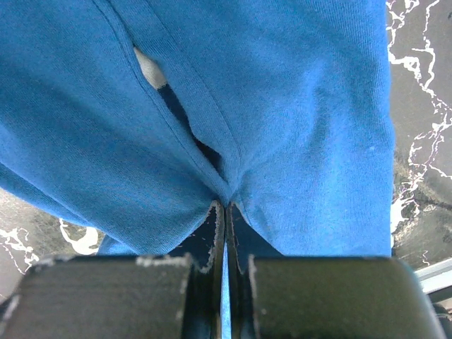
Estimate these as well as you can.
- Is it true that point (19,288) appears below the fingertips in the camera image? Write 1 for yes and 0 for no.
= 1
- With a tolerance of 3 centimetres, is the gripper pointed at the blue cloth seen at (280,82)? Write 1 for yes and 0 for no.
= 0
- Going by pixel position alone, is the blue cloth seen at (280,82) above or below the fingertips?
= above
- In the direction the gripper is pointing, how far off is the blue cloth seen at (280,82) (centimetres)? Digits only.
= 3.0
